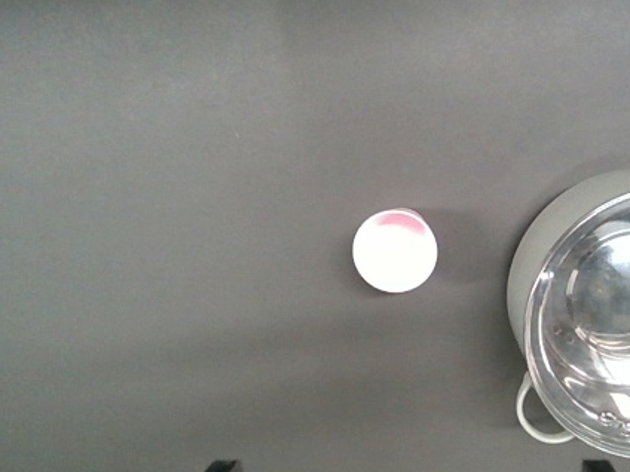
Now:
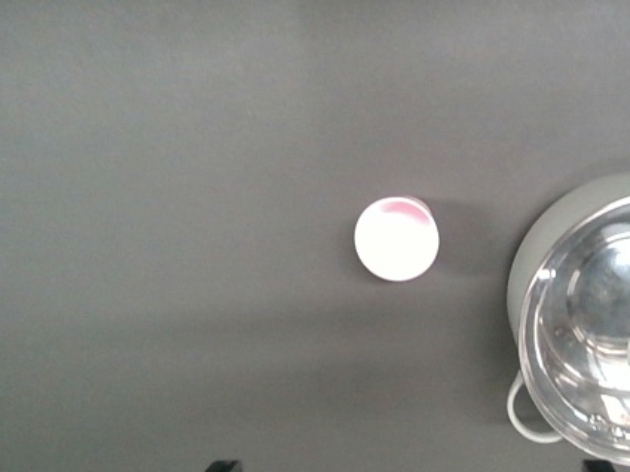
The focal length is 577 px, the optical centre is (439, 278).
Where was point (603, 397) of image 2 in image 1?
[612, 393]
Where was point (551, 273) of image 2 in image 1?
[550, 275]
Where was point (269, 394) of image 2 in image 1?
[274, 415]
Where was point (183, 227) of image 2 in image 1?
[177, 254]
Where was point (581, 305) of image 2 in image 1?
[582, 303]
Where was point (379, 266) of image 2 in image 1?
[379, 279]
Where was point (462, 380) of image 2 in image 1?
[468, 387]
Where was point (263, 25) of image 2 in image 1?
[246, 47]
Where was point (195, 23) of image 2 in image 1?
[177, 48]
